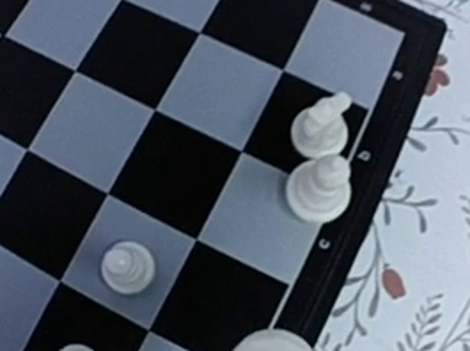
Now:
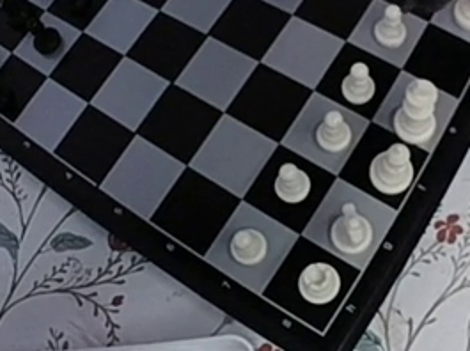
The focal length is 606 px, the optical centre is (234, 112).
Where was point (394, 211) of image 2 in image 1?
out of view
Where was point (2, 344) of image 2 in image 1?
out of view
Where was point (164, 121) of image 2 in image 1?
out of view
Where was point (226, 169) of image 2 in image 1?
out of view
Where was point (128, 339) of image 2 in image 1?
out of view
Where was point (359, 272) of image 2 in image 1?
out of view
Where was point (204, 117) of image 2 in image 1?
out of view
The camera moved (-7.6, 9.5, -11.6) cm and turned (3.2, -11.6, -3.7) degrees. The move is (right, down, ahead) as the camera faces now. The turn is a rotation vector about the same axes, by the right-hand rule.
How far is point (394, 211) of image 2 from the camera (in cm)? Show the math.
Match in image 1: out of view, so can't triangulate
Depth ≈ 26.0 cm
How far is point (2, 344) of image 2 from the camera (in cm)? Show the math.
Match in image 1: out of view, so can't triangulate
Depth ≈ 27.9 cm
